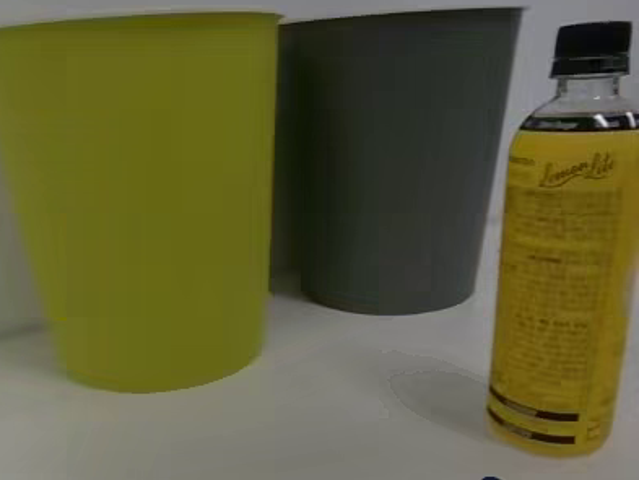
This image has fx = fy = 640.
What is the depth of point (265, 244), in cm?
45.9
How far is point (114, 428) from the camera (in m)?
0.389
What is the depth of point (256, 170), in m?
0.416
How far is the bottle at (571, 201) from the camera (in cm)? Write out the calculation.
Real size ≈ 20.5 cm
Edges: (550, 452), (587, 23)
Size in the image = √((587 - 550)² + (452 - 23)²) = 431 px
Distance from the camera = focal length · real size / size in the image = 640 · 20.5 / 431 = 30.4 cm
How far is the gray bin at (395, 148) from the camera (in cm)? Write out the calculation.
Real size ≈ 22.7 cm
Edges: (389, 313), (401, 13)
Size in the image = √((401 - 389)² + (313 - 13)²) = 300 px
Distance from the camera = focal length · real size / size in the image = 640 · 22.7 / 300 = 48.4 cm
